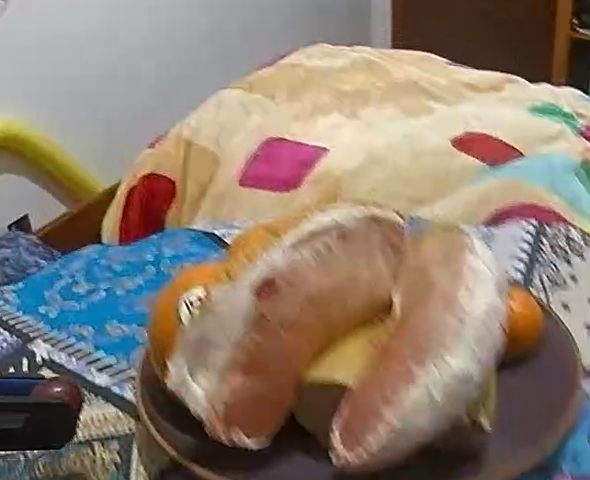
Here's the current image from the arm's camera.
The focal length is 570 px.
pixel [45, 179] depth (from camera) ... 136 cm.
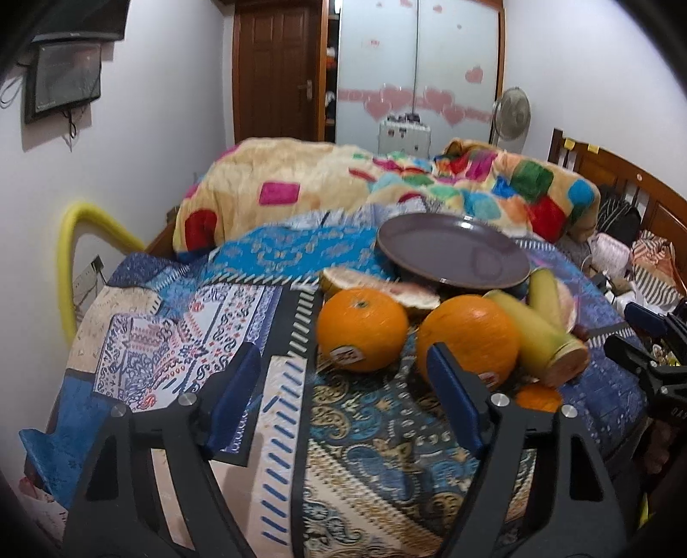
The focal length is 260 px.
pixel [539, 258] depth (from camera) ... 31 cm.
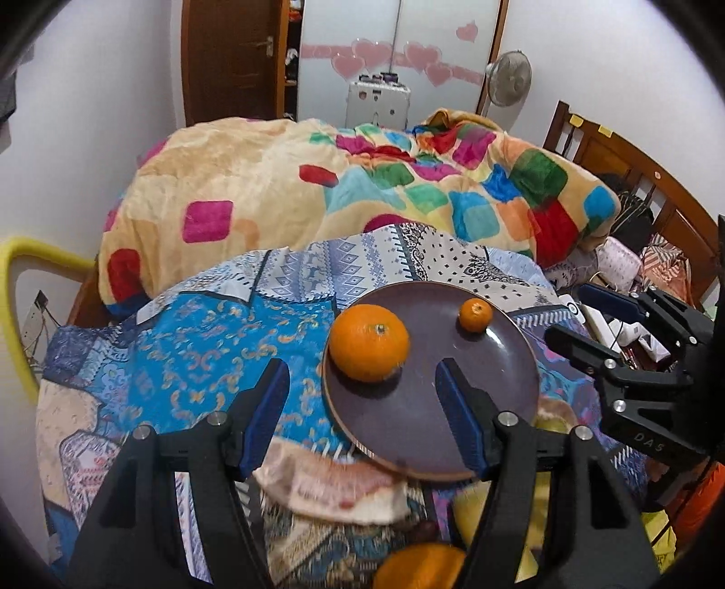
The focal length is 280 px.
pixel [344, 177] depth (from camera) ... 50 cm.
